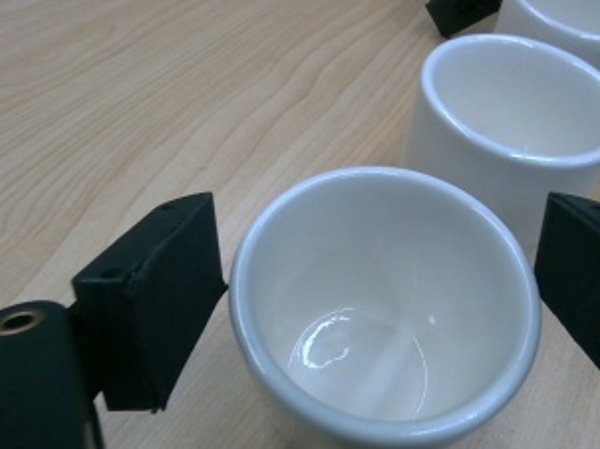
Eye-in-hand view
Question: What's the grasp width for the cup? Tell me briefly.
Answer: Looks like 6.1cm.

Question: Estimate depth: the cup. Answer in a sentence.
Answer: I'd say 13.9cm.

